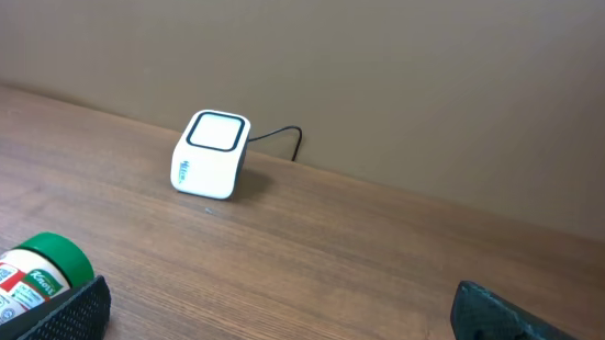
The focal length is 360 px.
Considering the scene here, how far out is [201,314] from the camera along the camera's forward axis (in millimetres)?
314

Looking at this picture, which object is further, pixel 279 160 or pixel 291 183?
pixel 279 160

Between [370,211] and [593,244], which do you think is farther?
[593,244]

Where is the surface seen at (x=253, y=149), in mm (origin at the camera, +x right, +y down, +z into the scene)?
(-94, -39, 670)

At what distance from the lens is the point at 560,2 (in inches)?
19.05

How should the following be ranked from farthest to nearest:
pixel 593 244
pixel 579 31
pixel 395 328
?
pixel 593 244 → pixel 579 31 → pixel 395 328

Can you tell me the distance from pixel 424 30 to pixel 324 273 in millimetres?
379

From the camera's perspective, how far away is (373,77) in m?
0.573

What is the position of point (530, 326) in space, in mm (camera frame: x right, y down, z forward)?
(44, 30, 71)

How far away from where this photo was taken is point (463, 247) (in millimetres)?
503

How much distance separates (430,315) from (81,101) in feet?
2.450

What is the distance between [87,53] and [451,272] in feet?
2.416

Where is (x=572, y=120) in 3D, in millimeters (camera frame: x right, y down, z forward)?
(391, -73, 537)

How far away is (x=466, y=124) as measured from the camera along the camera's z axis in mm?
571

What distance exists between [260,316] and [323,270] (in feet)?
0.326

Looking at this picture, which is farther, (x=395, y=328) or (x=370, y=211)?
(x=370, y=211)

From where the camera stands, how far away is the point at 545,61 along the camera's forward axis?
0.515 meters

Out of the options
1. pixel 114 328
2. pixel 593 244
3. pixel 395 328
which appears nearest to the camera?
pixel 114 328

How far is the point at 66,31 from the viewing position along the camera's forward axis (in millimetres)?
660

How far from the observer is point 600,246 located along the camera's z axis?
584 millimetres

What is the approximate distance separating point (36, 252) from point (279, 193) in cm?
33.2

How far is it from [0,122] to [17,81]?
215 millimetres

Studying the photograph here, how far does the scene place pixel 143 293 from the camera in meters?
0.321
